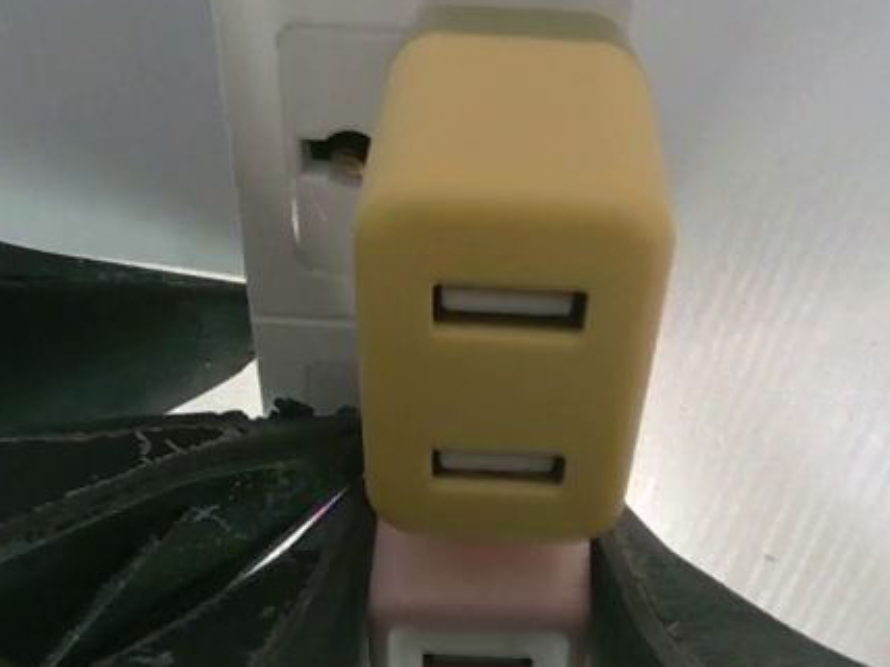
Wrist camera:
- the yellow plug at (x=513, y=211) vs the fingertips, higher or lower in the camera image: higher
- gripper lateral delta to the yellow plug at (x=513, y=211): right by 4mm
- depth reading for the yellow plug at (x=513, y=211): 71mm
